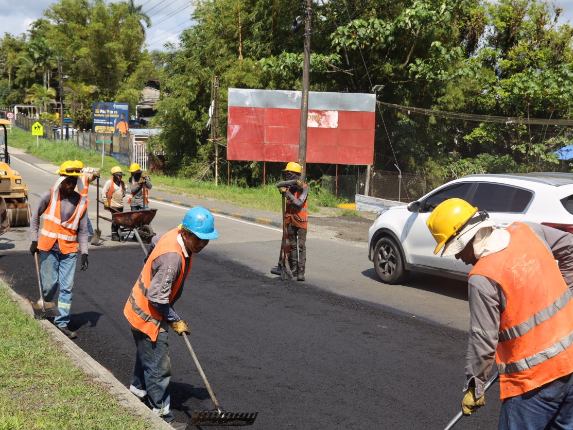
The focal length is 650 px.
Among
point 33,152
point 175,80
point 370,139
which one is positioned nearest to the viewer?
point 370,139

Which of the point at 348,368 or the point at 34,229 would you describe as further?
the point at 34,229

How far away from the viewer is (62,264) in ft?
24.0

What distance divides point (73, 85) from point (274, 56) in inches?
1636

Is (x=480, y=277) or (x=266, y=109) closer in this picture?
(x=480, y=277)

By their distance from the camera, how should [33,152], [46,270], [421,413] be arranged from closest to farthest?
[421,413], [46,270], [33,152]

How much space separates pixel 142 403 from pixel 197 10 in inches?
1189

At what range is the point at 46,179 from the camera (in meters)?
31.2

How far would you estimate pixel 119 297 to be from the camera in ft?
29.1

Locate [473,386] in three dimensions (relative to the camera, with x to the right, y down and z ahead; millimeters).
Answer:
(904, 828, 3074)

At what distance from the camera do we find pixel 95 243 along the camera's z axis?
1335cm

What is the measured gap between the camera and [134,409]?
15.1 feet

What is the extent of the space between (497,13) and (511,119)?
11203mm

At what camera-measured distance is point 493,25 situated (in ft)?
93.2

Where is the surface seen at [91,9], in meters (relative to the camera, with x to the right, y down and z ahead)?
(-19.88, -21.05, 69.34)

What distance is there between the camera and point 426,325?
747 cm

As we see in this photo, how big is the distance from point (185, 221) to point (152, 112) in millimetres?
61338

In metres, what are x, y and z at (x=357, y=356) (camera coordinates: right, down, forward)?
(0.69, 1.38, 6.29)

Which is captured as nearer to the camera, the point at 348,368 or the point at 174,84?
the point at 348,368

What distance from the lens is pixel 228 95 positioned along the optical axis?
2543 centimetres

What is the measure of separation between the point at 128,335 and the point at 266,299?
7.34ft

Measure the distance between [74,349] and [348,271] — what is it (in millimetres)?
5751

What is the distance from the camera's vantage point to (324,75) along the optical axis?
2685cm
